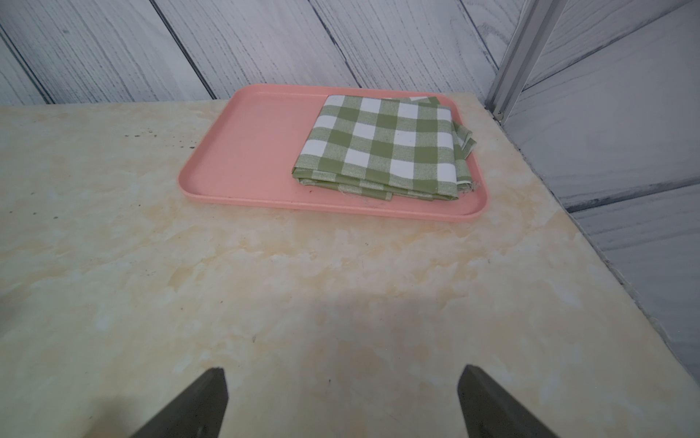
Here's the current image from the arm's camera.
Query: From where the camera is, is the surface at (457, 50) the more distant one compared to the surface at (230, 411)?
Result: yes
Query: What is the depth value of the surface at (492, 395)?
Result: 76 mm
Query: At what distance from the camera does the surface at (598, 80) appear?
Result: 276 mm
Query: Determine whether the surface at (568, 262) is located at a distance greater than 400 mm from the camera.
Result: no
Query: how far away is the surface at (545, 174) from the camera in this shot
Result: 344 mm
Query: What's the depth to the surface at (589, 153)?
Result: 286 mm
Query: how far is the surface at (568, 262) from the surface at (492, 395) in real life
Result: 198 mm
